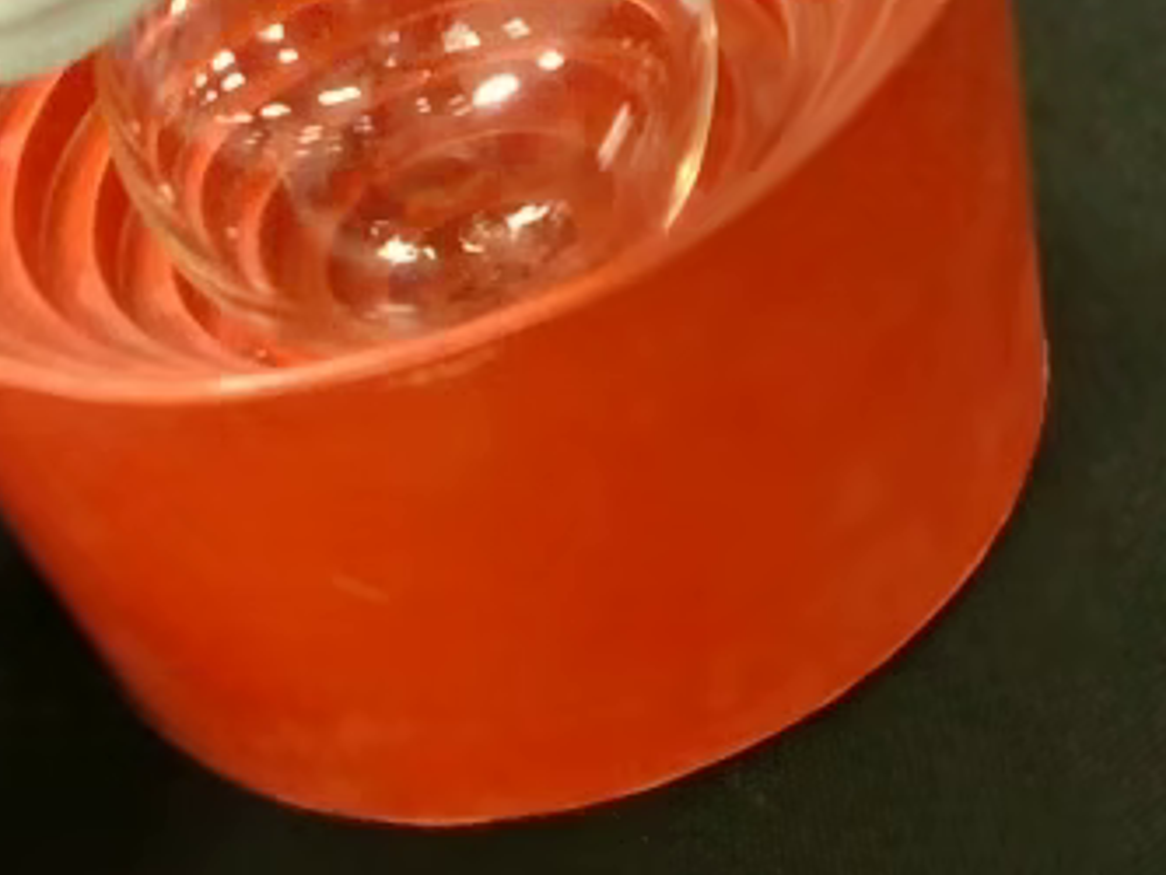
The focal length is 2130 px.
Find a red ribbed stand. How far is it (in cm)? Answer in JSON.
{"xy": [516, 530], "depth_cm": 14.6}
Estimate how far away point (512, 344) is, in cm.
13.5
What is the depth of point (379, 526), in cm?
14.5
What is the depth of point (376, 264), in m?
0.171
